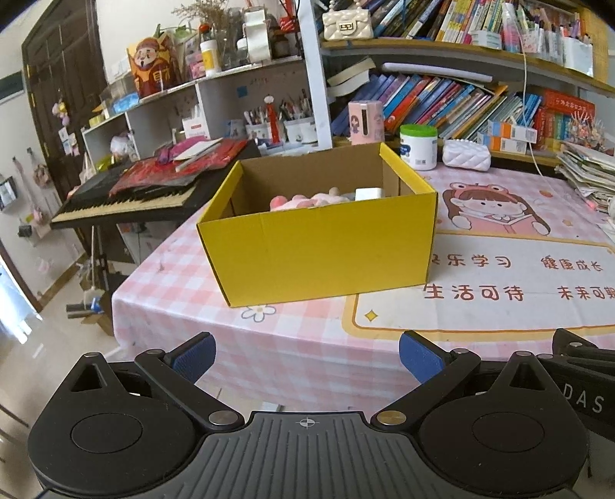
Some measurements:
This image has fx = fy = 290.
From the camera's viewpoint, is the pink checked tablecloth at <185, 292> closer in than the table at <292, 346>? No
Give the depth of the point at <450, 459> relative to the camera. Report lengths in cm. 4.2 cm
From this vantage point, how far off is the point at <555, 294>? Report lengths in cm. 26.8 cm
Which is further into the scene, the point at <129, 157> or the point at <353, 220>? The point at <129, 157>
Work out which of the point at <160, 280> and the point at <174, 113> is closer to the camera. The point at <160, 280>
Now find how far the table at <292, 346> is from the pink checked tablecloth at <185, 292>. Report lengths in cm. 17.8 cm
